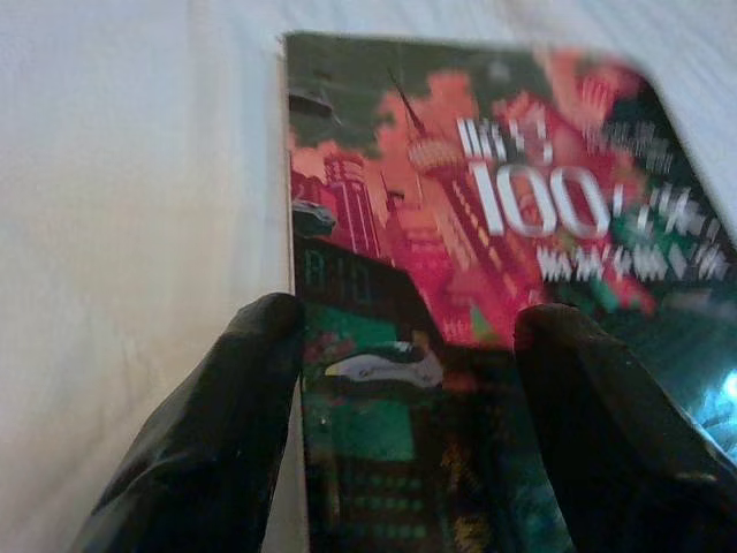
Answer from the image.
> Is pixel (x=465, y=326) at less than 20 centimetres from the camera? (Y/N)
Y
> Is pixel (x=713, y=204) at less than 30 centimetres from the camera? (Y/N)
Y
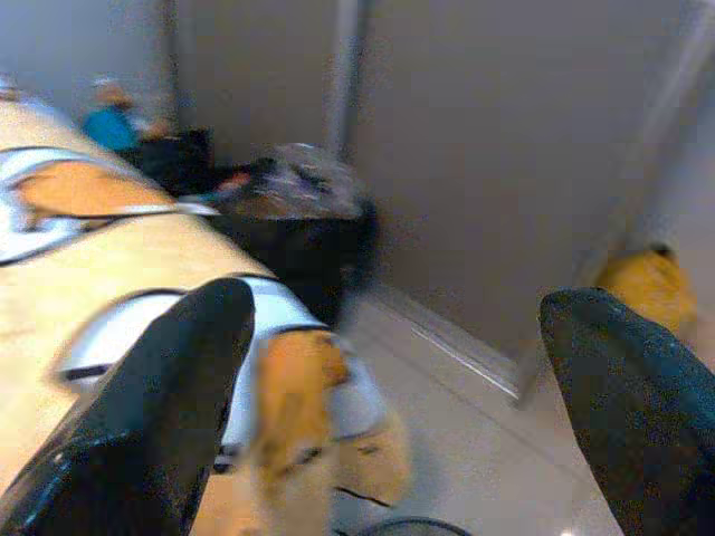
> Is pixel (x=532, y=468) at less than 50 centimetres from the camera? (Y/N)
N
> Is pixel (x=73, y=160) at less than 23 centimetres from the camera? (Y/N)
N
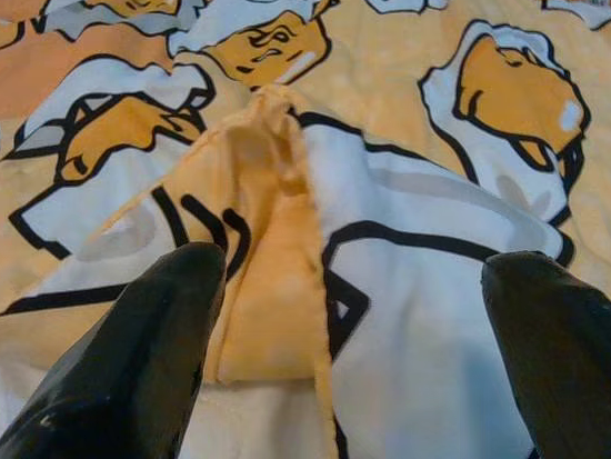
> Is pixel (x=588, y=348) at less than 4 centimetres from the camera? (Y/N)
N
> Is pixel (x=408, y=386) at less than 30 centimetres from the camera? (Y/N)
Y
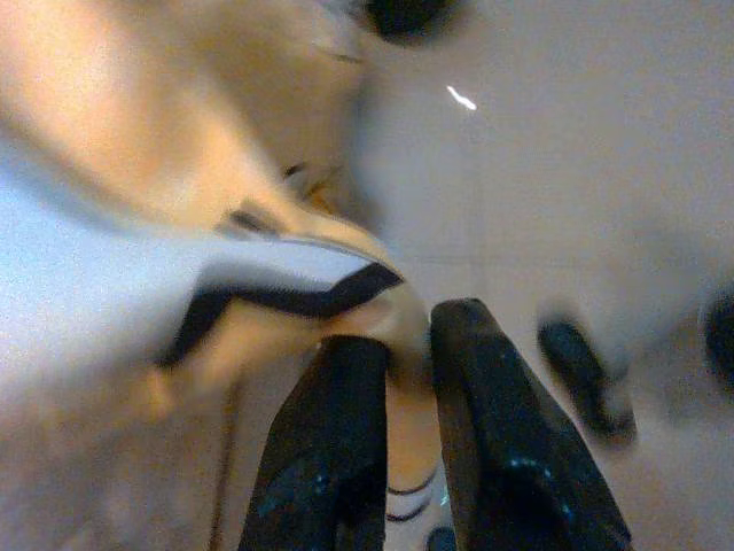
> Is pixel (x=476, y=225) at less than 110 centimetres from the camera? (Y/N)
Y
> Is pixel (x=325, y=289) at less than 20 centimetres from the camera? (Y/N)
Y
